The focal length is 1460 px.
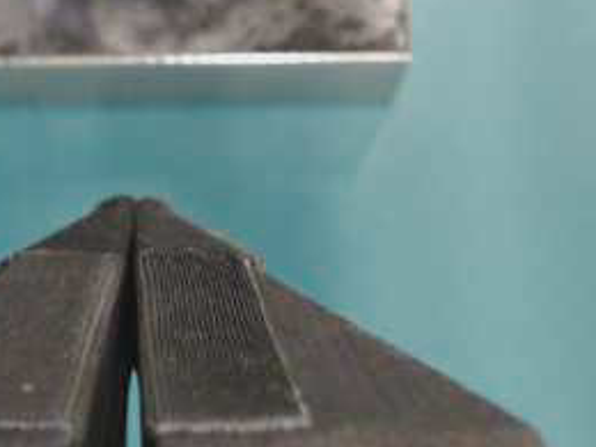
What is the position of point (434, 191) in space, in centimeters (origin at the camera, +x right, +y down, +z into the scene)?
(2.7, -0.6, 29.6)

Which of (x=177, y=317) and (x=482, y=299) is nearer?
(x=177, y=317)

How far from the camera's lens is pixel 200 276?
0.409 ft

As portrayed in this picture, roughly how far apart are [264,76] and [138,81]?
25 millimetres

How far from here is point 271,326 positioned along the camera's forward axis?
0.11 metres

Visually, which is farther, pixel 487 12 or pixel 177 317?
pixel 487 12

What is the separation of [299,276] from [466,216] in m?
0.04

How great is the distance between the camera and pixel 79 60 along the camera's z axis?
277 millimetres

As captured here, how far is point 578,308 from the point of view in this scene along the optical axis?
291 mm

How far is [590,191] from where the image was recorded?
29.8 cm

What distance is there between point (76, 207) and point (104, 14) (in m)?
0.04

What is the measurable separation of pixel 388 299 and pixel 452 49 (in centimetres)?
5.5

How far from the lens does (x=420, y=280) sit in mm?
291

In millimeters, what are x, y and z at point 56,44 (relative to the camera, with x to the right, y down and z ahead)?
(-46, -34, 277)

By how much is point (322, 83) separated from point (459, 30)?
35mm

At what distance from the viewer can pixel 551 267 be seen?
0.962 ft

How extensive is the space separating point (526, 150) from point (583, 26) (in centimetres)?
3.0

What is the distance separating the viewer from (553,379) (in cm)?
28.7

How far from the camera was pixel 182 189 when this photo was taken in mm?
292

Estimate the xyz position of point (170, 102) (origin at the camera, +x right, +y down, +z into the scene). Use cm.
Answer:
(-2.6, -2.5, 29.7)
